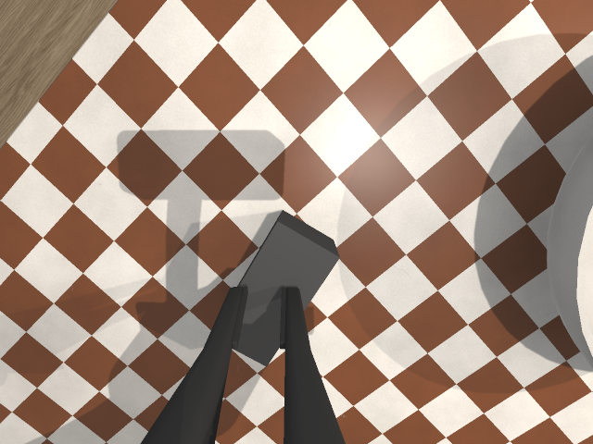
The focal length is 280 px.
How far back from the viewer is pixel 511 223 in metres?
0.16

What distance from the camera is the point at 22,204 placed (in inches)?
6.50

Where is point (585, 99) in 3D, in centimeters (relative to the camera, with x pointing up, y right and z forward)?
(6.4, 14.9, 14.4)

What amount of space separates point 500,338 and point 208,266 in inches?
7.39

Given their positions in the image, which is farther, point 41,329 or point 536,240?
point 41,329

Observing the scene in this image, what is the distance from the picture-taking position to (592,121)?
14.6 centimetres

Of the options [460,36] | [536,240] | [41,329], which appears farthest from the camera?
[41,329]

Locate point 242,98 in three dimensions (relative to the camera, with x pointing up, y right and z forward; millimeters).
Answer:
(66, -29, 149)

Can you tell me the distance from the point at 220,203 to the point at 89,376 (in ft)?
0.51

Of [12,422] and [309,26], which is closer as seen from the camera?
[309,26]

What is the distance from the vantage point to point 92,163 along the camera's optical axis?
159mm

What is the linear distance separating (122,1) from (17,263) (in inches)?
6.51

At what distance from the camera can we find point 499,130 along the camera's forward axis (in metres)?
0.15

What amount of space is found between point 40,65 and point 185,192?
3.597 feet

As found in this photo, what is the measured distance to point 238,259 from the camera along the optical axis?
0.17m

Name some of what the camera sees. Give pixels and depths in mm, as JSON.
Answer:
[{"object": "block", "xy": [276, 269], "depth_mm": 136}]

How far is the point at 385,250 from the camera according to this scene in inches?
6.49

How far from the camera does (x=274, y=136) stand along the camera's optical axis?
15.3 cm
